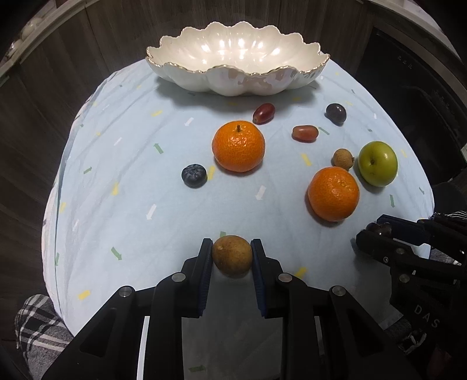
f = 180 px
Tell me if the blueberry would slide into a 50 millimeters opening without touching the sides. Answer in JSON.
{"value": true}
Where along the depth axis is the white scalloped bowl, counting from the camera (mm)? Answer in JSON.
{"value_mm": 162}
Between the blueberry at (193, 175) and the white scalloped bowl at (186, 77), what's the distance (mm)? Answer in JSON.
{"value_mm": 116}
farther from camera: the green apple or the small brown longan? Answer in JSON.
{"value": "green apple"}
